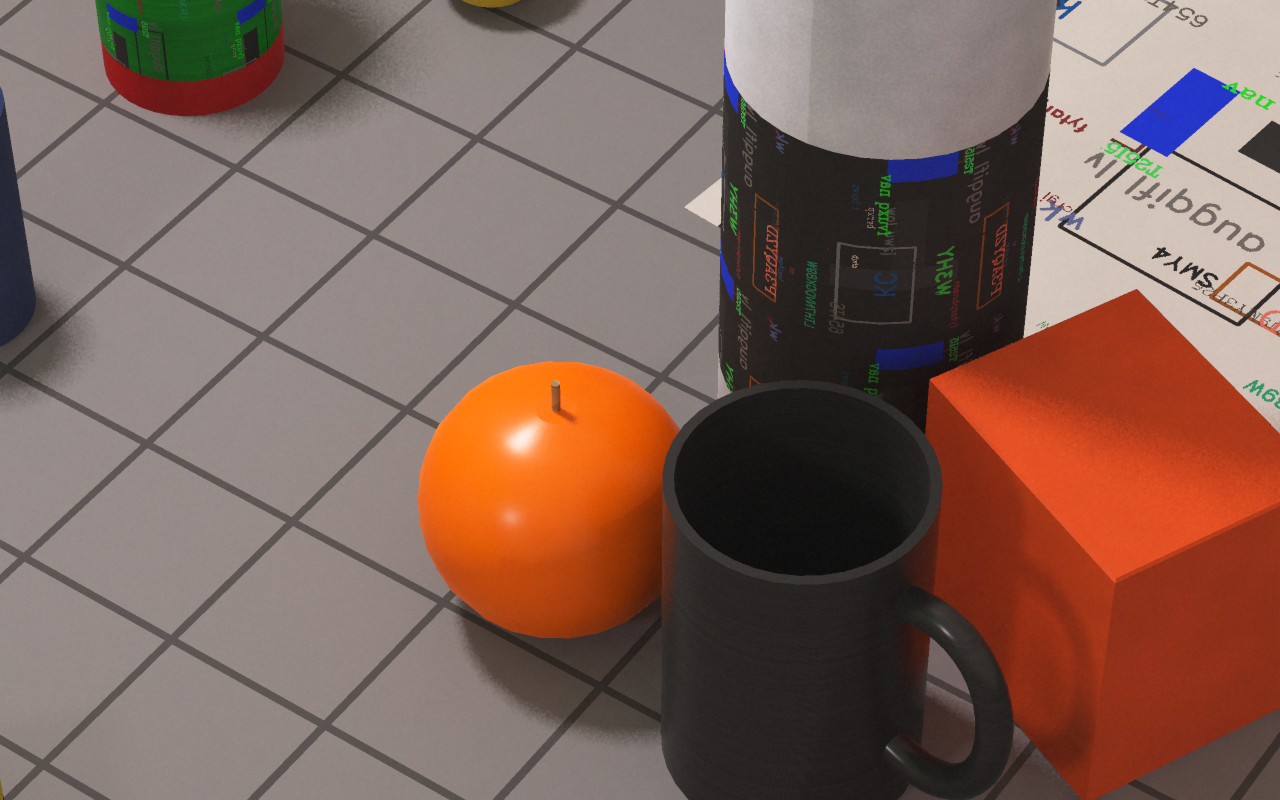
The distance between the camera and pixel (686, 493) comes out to 101cm.
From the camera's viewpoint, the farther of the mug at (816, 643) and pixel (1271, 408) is pixel (1271, 408).
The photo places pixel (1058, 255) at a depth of 119cm.
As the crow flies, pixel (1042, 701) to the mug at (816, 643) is 9cm.
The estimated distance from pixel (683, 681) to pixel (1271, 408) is 24cm.
